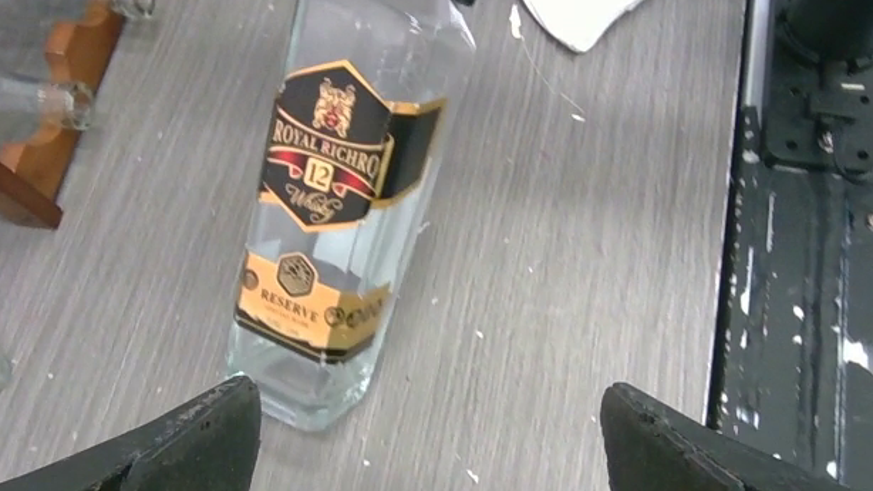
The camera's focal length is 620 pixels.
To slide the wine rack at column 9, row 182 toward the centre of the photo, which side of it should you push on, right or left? left
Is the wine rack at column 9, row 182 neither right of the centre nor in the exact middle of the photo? yes
